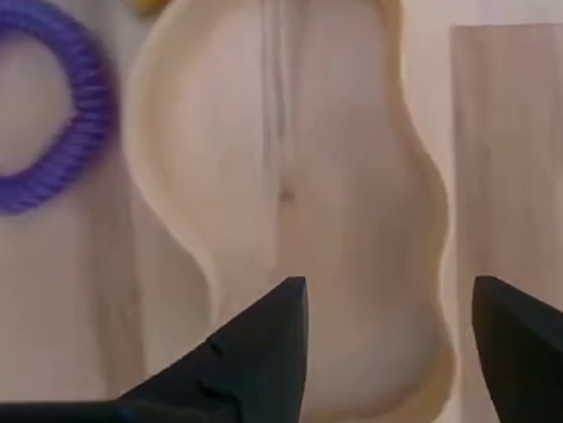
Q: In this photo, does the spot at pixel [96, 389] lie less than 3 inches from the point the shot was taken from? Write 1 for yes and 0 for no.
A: 0
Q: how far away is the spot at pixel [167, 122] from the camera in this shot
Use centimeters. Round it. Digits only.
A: 14
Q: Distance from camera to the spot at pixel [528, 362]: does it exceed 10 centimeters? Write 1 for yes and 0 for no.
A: 0
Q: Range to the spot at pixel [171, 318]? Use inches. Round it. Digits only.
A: 6
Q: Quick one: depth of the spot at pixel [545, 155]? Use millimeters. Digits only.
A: 132
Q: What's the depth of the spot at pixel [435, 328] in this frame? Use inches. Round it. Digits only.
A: 6
